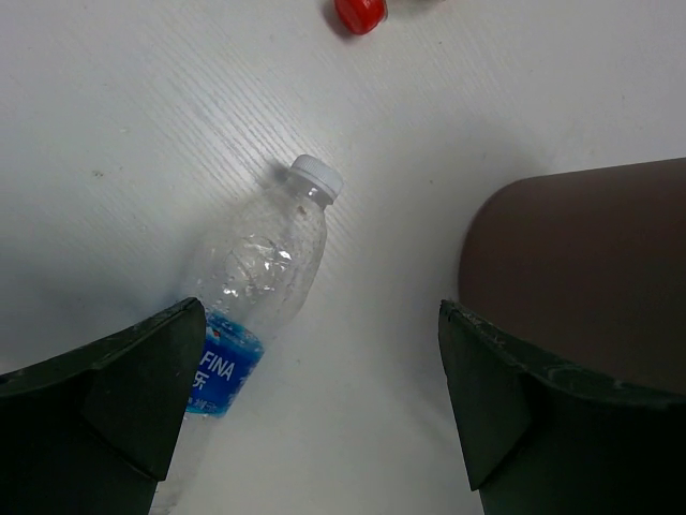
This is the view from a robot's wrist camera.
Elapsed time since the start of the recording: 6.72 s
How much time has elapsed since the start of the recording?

6.72 seconds

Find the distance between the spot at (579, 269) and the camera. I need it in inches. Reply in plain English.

Around 9.1 inches.

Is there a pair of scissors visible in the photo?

No, there are no scissors visible in the photo.

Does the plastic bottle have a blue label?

Yes, it does.

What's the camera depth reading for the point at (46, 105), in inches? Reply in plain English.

Somewhere near 8.6 inches.

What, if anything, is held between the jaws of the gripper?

The gripper is not holding anything between its jaws.

